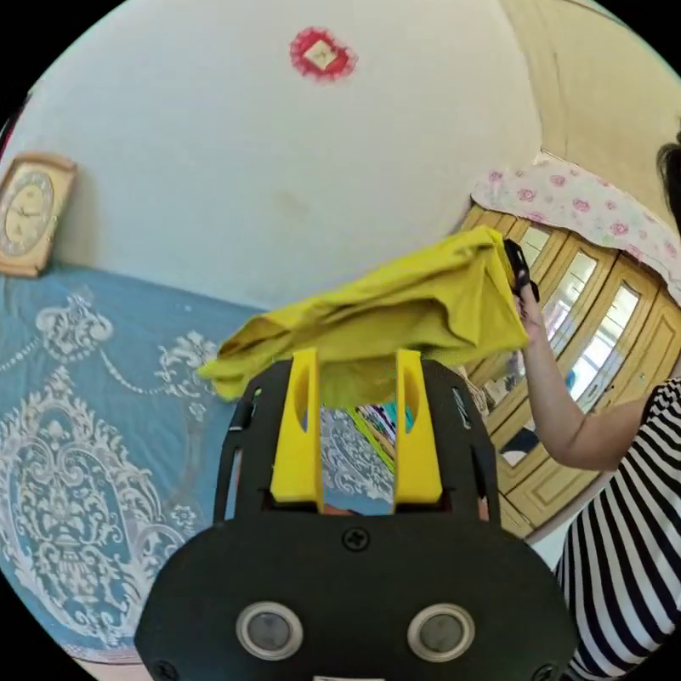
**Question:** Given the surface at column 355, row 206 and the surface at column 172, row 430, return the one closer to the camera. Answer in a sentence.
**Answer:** The nearer one is the surface at column 172, row 430.

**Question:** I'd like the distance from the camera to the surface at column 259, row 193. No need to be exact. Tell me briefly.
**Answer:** About 3 feet from the camera.

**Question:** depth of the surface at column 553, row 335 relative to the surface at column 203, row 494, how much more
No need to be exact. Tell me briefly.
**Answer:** 3 feet, approximately.

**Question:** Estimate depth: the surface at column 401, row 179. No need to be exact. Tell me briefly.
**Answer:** Around 4 feet.

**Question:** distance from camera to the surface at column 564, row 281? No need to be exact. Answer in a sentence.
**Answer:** The camera is 4 feet from the surface at column 564, row 281.

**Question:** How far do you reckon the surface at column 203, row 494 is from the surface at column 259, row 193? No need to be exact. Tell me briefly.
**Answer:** Around 4 feet.

